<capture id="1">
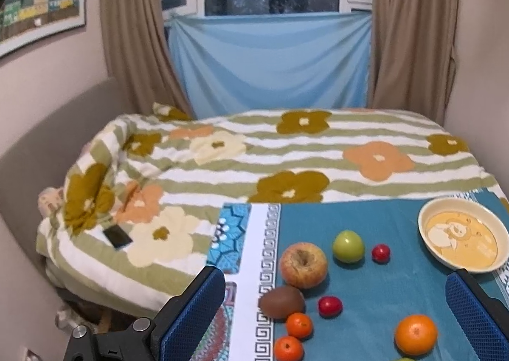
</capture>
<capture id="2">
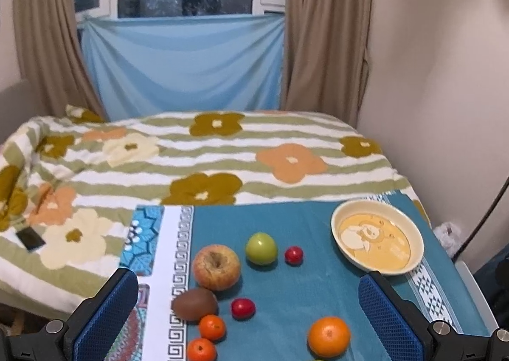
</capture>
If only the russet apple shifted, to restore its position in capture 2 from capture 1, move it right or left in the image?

left

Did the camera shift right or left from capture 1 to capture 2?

right

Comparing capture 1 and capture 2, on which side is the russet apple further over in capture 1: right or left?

right

